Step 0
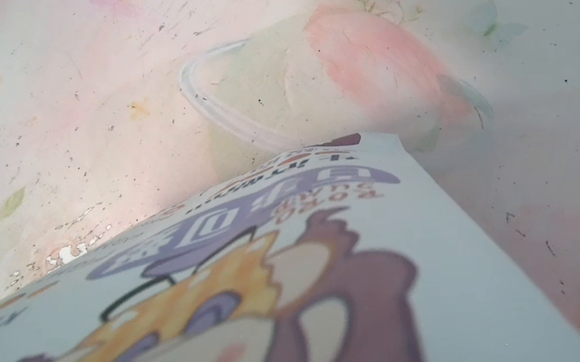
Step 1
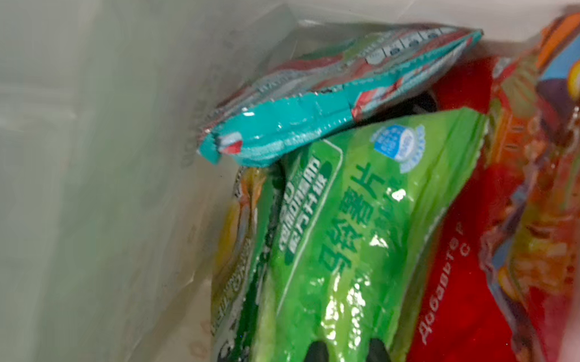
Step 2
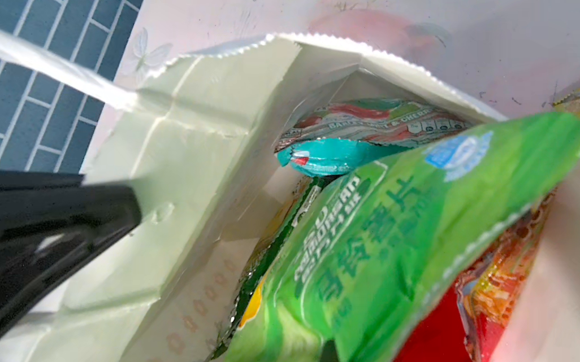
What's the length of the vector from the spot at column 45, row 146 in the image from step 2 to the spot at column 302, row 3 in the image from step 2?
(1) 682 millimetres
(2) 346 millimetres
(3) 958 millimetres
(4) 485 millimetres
4
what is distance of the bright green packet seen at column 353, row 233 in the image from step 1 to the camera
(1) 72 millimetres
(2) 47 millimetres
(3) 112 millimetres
3
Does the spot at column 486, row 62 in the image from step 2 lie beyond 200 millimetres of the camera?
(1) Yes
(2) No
1
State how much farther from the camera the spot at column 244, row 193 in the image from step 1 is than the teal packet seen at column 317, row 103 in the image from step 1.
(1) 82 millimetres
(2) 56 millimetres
2
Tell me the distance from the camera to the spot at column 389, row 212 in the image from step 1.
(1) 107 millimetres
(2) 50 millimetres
1
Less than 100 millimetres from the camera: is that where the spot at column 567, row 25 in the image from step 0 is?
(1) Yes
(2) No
2
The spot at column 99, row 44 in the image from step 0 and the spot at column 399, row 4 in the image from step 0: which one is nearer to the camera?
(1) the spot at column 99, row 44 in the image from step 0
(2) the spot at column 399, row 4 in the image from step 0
2
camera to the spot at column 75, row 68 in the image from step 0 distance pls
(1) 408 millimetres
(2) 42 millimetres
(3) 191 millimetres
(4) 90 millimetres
1
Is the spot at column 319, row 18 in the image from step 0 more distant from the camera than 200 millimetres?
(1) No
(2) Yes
2
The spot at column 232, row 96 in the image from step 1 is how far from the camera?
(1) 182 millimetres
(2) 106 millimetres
1
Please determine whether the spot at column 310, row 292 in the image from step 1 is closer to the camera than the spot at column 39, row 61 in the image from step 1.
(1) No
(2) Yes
1
